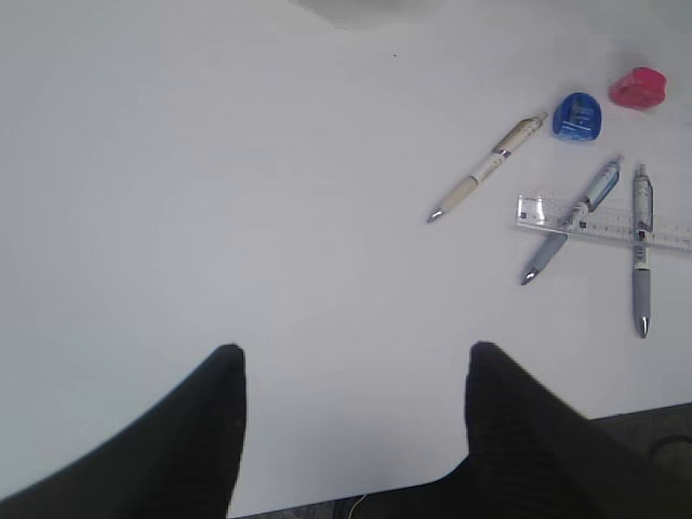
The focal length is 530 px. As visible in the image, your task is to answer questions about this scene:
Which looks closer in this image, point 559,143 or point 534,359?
point 534,359

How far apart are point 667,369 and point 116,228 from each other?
0.46 metres

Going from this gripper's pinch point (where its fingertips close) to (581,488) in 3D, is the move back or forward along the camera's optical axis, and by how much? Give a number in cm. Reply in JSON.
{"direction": "back", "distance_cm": 5.4}

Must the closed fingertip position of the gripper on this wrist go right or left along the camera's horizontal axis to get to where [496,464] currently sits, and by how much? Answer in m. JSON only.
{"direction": "right", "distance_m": 0.026}

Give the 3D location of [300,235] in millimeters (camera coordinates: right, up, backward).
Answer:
(-38, 6, -437)

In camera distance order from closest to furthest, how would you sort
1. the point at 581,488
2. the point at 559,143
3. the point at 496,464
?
the point at 581,488 → the point at 496,464 → the point at 559,143

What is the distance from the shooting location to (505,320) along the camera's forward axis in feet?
1.41

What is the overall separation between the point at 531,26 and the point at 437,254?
240 millimetres

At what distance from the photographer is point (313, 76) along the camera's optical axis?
0.47 m

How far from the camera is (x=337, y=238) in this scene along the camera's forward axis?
43.8cm

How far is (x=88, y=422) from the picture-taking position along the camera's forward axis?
15.52 inches

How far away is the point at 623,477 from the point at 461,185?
15.51 inches

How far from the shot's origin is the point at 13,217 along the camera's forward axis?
42.8 centimetres

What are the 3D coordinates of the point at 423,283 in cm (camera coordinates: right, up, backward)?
(6.2, -3.4, -43.3)

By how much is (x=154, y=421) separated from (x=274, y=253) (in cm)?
34.8

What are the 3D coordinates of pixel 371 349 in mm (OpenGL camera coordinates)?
(19, -84, -418)

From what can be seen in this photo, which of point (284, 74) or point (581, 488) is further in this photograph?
point (284, 74)

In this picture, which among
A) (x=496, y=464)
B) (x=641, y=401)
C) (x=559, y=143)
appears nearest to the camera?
(x=496, y=464)

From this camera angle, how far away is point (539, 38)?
0.50 meters

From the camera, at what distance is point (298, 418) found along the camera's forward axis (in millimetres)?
403

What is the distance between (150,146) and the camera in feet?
1.47

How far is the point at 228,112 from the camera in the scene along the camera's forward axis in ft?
1.51

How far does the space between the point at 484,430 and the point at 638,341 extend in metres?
0.39

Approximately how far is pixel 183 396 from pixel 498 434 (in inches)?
2.25

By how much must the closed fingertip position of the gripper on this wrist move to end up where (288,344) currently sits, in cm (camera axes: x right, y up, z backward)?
(-4.8, -4.8, -29.5)

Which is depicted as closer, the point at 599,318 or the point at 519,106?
the point at 599,318

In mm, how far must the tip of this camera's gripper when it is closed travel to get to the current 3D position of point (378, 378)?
303
